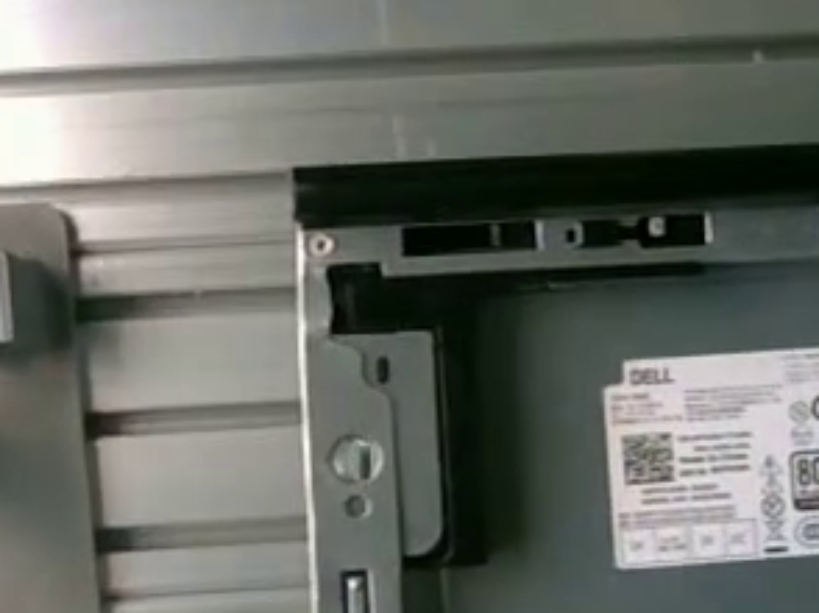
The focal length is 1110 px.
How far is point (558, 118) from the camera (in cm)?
38.4
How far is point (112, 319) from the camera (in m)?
0.379
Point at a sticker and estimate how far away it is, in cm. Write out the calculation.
Pixel: (795, 452)
Edge pixels: (785, 352), (799, 555)
Apparent size = √((799 - 785)² + (555 - 352)²) = 203 px
Real size ≈ 4.2 cm
Depth = focal length × real size / apparent size = 1110 × 4.2 / 203 = 23.0 cm
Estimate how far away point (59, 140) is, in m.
0.380
